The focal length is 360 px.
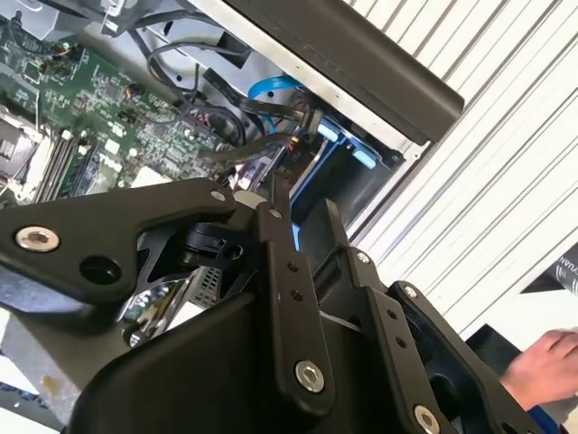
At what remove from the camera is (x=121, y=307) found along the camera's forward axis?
0.068 meters

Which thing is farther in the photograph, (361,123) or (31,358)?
(361,123)

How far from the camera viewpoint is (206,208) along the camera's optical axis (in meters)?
0.102

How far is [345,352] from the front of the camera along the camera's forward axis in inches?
3.30

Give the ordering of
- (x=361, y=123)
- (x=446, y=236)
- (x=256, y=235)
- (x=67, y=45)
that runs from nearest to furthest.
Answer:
(x=256, y=235), (x=361, y=123), (x=67, y=45), (x=446, y=236)

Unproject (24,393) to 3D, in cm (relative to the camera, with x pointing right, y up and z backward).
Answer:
(-26.0, -17.7, -35.1)

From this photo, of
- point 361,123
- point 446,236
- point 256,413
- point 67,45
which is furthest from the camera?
point 446,236

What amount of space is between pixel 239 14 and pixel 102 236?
0.169 meters

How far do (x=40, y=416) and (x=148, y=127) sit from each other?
0.987 feet

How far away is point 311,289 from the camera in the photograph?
8.8 cm

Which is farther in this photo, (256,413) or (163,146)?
(163,146)

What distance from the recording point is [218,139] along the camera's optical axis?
37.0 cm

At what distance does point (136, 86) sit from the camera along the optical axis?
13.86 inches

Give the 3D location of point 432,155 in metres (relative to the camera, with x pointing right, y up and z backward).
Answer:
(0.155, 0.065, -0.383)

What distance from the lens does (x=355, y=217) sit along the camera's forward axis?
0.247 m

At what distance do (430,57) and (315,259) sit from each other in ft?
0.965

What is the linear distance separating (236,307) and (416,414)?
0.042 meters

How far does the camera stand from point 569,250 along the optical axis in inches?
17.07

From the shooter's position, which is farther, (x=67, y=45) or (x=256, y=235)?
(x=67, y=45)

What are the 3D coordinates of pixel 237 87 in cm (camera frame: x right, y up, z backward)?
(-3.8, 9.9, -27.5)

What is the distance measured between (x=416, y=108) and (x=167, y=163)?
0.878ft

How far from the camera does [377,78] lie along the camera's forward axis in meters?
0.206

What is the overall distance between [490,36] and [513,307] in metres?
0.414
